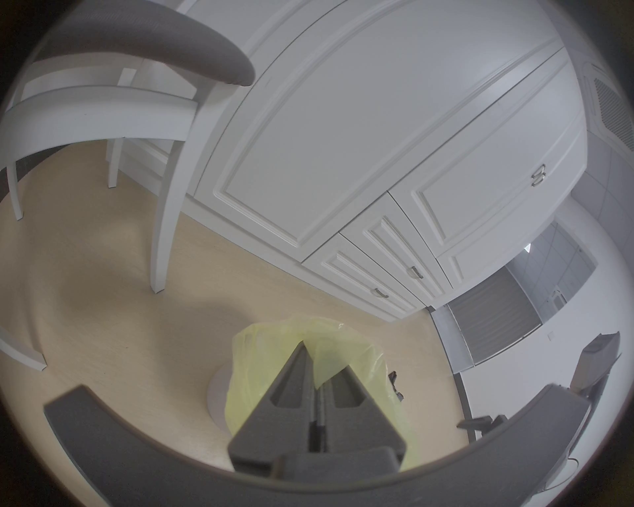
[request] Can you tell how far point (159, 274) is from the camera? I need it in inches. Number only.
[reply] 10.0
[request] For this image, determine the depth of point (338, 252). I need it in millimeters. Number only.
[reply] 567
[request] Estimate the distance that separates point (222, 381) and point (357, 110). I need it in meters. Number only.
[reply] 0.636
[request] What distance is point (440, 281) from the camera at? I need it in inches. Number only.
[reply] 28.0
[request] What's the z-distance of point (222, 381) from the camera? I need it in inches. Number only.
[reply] 10.9
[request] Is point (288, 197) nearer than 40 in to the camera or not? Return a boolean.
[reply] True
